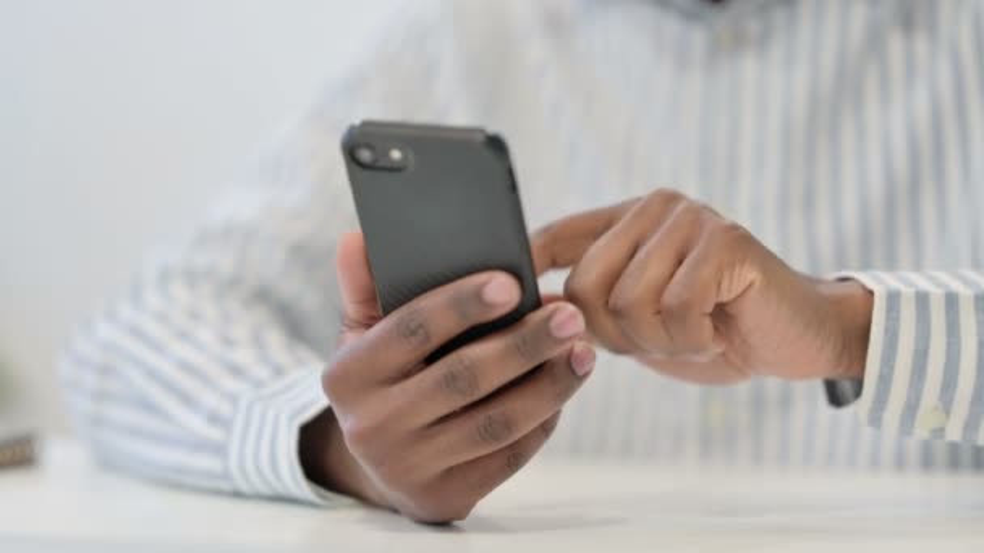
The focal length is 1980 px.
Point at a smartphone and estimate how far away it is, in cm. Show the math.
Location: (437, 212)
Endpoints: (369, 122), (517, 320)
Span in the image = sqrt((517 - 369)**2 + (320 - 122)**2) = 247 px
Real span ~ 10.3 cm
Distance from the camera = focal length * real span / span in the image = 1980 * 10.3 / 247 = 82.6 cm
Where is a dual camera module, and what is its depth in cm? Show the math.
Location: (381, 157)
Endpoints: (348, 152), (408, 160)
Span in the image = sqrt((408 - 348)**2 + (160 - 152)**2) = 61 px
Real span ~ 2.5 cm
Distance from the camera = focal length * real span / span in the image = 1980 * 2.5 / 61 = 81.1 cm
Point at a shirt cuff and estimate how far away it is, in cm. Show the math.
Location: (277, 439)
Endpoints: (271, 497), (284, 375)
Span in the image = sqrt((284 - 271)**2 + (497 - 375)**2) = 123 px
Real span ~ 6.4 cm
Distance from the camera = focal length * real span / span in the image = 1980 * 6.4 / 123 = 103.0 cm
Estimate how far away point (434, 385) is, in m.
0.838
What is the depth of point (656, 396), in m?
1.392
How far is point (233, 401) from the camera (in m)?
1.142
